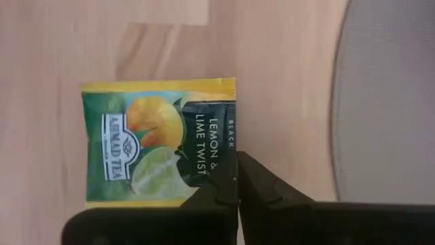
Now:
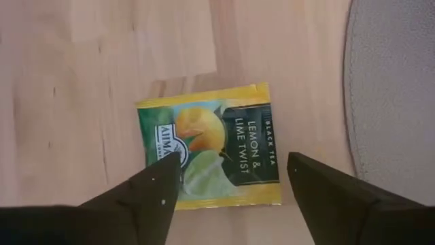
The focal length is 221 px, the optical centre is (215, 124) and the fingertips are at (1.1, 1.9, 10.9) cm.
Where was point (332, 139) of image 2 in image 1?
[318, 117]
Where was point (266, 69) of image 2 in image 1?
[255, 37]
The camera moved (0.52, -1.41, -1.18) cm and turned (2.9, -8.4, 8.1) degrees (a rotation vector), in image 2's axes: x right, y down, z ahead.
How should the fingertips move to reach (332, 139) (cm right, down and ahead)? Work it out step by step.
Same point in image 1: (318, 117)
Lens distortion: small
Without the rotation = (318, 117) rotated by (-2.9, 8.4, -8.1) degrees = (359, 110)
Shift in y = 110 − 139 = -29 px
Pixels from centre = 110 − 124 = -14 px
Depth = (focal length × move down − pixels from centre × move ahead) ÷ shift = (221 × (-1.41) − (-14) × (-1.18)) ÷ (-29) = (-311.61 − 16.52) ÷ (-29) = -328.13 ÷ (-29) = 11.3 cm
Right of the camera = (x − centre x) × depth ÷ focal length = (332 − 215) × 11.3 ÷ 221 = 6.0 cm
Down from the camera = (y − centre y) × depth ÷ focal length = (139 − 124) × 11.3 ÷ 221 = 0.8 cm
From the fingertips = (right, down, depth) − fingertips = (6.0, 0.8, 11.3) − (1.1, 1.9, 10.9) = (4.9, -1.1, 0.4) cm
If I closed now, would that point be between the fingertips? maybe
